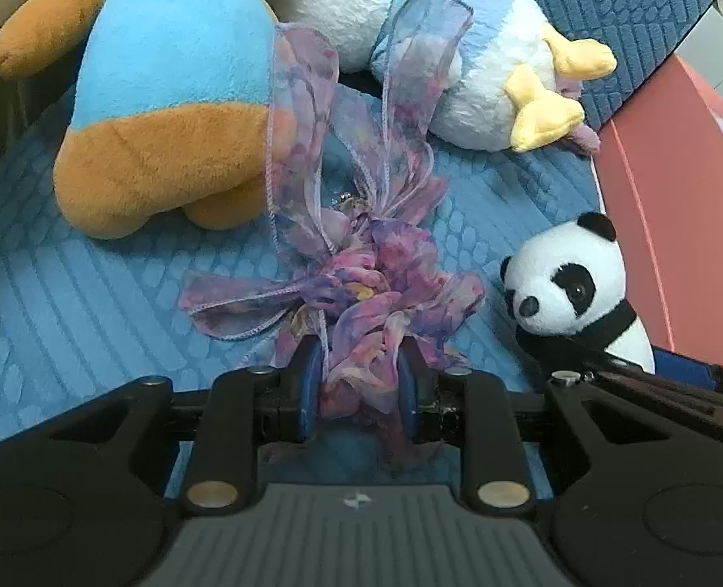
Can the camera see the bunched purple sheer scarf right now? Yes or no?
Yes.

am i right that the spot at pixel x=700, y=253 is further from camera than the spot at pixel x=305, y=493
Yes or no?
Yes.

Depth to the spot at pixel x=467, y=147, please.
Approx. 28.9 cm.

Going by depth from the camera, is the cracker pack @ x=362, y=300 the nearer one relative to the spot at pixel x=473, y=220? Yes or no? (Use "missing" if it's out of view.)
missing

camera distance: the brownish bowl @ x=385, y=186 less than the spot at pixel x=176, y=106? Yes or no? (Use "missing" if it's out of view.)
missing

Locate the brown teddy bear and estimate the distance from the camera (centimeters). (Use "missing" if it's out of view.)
x=163, y=37, 13.4 cm

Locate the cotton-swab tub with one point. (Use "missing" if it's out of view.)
missing

